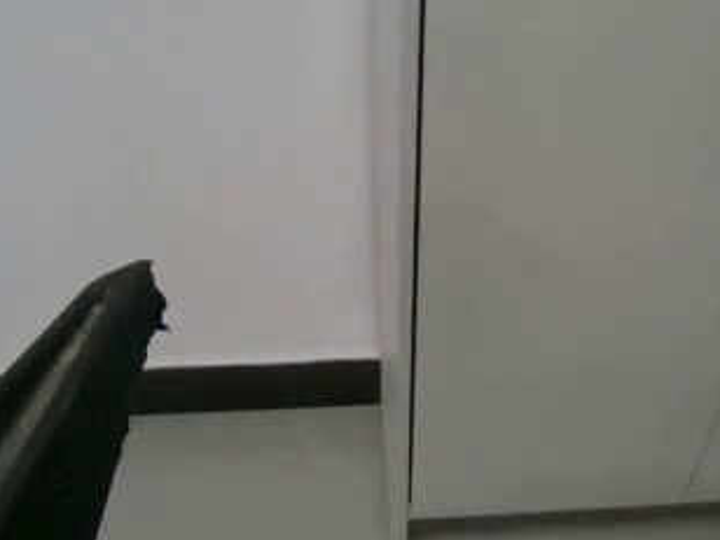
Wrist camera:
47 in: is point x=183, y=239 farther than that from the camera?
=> No
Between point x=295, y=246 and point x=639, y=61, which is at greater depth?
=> point x=295, y=246
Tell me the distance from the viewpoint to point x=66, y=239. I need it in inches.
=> 25.1
